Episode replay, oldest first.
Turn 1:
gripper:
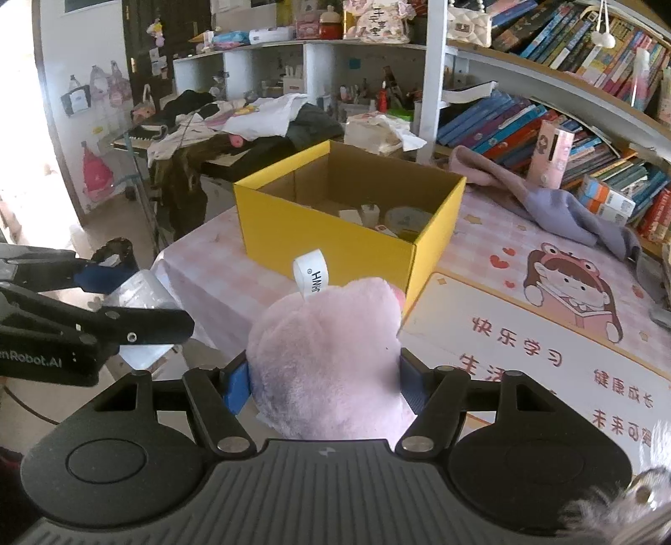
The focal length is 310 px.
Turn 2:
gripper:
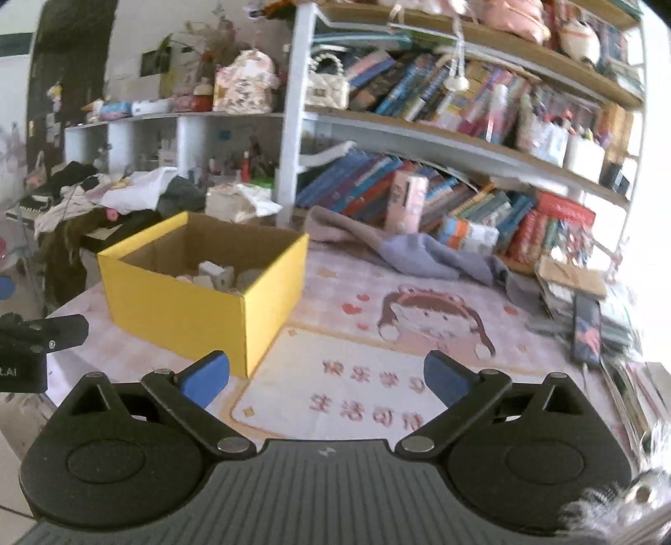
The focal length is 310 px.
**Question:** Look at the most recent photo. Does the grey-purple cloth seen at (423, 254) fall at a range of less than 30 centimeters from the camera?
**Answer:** No.

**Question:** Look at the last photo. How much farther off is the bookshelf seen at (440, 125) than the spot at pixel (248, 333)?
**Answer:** I'd say 34.7 centimeters.

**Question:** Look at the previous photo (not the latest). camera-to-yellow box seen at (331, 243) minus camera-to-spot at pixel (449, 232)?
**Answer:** Something like -10.5 centimeters.

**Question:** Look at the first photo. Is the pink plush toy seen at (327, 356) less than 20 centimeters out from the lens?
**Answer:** Yes.

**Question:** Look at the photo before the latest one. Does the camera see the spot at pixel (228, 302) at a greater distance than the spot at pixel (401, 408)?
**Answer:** Yes.

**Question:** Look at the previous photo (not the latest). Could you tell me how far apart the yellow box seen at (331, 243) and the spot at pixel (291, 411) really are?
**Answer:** approx 24.4 centimeters

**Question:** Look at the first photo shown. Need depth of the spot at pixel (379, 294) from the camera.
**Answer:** It's roughly 12.2 centimeters from the lens.

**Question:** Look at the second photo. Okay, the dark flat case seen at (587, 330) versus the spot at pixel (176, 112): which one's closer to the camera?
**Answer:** Closer: the dark flat case seen at (587, 330)

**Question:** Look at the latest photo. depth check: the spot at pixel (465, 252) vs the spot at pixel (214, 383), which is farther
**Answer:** The farther one is the spot at pixel (465, 252).

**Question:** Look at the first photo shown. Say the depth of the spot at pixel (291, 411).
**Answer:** Depth: 9.9 centimeters.

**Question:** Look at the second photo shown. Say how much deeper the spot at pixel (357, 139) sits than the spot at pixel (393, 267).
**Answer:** About 24.1 centimeters further away.

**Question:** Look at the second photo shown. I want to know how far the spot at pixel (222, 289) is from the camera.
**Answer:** The spot at pixel (222, 289) sits about 50.3 centimeters away.

